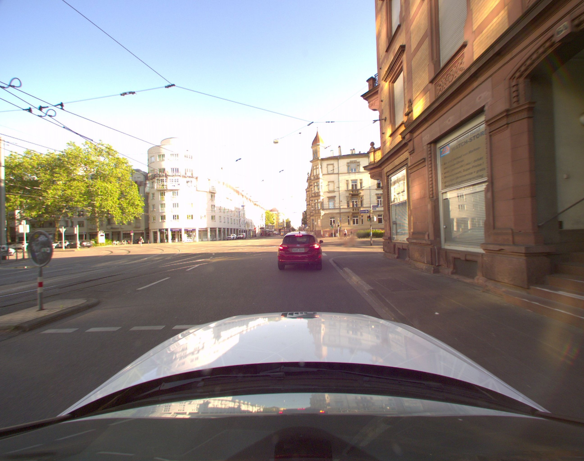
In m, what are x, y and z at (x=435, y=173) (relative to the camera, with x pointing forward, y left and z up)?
(6.56, -4.18, 1.65)

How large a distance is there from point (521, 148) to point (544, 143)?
493 mm

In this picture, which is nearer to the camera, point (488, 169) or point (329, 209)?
point (488, 169)

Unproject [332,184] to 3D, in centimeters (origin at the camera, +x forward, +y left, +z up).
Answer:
(4940, -830, 996)

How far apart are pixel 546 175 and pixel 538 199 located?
459mm

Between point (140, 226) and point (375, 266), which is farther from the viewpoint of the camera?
point (140, 226)

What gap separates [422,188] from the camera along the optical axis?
23.0 feet

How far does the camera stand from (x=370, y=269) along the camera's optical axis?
296 inches

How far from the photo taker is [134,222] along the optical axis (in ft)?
192

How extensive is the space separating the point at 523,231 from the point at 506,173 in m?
1.12

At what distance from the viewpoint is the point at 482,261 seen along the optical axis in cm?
479

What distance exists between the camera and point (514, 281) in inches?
158

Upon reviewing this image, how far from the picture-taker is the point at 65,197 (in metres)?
43.3

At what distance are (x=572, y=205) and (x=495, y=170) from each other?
1.39 meters

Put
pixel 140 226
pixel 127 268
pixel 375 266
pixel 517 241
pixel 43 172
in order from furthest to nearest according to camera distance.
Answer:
1. pixel 140 226
2. pixel 43 172
3. pixel 127 268
4. pixel 375 266
5. pixel 517 241

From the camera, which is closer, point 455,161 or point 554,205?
point 554,205

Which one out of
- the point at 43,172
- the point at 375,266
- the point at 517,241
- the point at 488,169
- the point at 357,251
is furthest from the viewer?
the point at 43,172

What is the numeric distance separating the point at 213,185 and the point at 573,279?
60.1 m

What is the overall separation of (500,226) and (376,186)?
46.5m

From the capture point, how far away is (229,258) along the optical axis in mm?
12584

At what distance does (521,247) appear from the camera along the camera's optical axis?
12.6 feet

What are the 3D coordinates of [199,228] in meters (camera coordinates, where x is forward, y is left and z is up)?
(56.20, 24.88, 0.23)

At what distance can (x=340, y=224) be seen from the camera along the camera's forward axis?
3986cm
